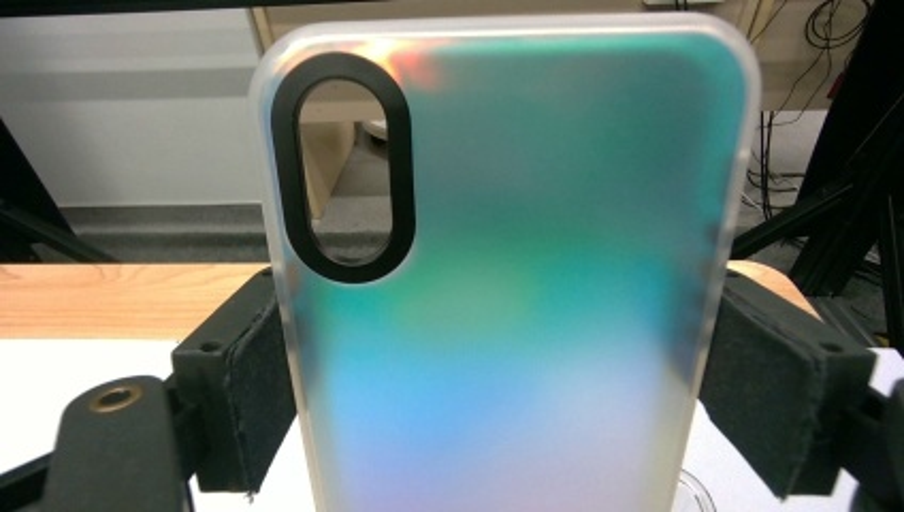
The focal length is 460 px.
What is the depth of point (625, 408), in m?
0.079
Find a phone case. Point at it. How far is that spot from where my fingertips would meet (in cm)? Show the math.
Where the fingertips would meet: at (487, 282), depth ≈ 11.2 cm
Phone case: at (512, 289), depth ≈ 6.9 cm
Forward = object depth - fingertip depth = 6.9 - 11.2 = -4.3 cm
Right of the fingertips ≈ 0.0 cm
Down from the fingertips ≈ -0.2 cm
Distance = √(forward² + right² + down²) = √((-4.3)² + 0.0² + (-0.2)²) = 4.3 cm
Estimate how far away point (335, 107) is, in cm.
128.6
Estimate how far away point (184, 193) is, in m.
1.430
